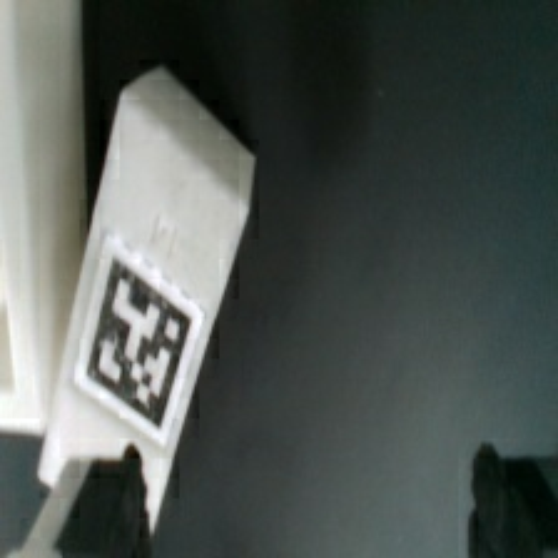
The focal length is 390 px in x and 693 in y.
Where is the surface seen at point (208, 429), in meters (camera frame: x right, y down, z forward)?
(-0.026, 0.030, 0.136)

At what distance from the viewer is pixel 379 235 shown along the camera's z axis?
123 mm

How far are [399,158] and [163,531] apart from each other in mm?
111

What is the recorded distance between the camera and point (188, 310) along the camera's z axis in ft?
0.31

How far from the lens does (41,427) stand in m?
0.10

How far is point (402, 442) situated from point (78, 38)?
0.408 ft

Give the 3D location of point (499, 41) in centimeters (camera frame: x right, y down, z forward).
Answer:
(6.2, -3.7, 11.2)

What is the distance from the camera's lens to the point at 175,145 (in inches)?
3.37

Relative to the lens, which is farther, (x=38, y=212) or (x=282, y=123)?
(x=282, y=123)

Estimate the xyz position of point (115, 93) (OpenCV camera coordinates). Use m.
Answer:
(-0.047, -0.029, 0.112)

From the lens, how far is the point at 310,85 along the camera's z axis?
11.3cm

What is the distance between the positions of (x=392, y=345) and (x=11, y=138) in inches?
4.33

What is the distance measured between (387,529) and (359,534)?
0.01m

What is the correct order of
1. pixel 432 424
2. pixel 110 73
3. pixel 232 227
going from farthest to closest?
pixel 432 424 > pixel 110 73 > pixel 232 227

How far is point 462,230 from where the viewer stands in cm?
12.4

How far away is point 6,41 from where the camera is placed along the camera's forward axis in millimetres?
79

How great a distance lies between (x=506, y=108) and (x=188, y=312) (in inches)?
3.83

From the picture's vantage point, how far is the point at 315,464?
0.463 feet

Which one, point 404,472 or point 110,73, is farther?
point 404,472

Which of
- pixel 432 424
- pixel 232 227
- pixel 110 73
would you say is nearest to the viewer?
pixel 232 227

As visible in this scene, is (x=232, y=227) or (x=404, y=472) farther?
(x=404, y=472)

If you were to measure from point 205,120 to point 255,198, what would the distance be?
0.02m

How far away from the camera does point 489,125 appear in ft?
0.39
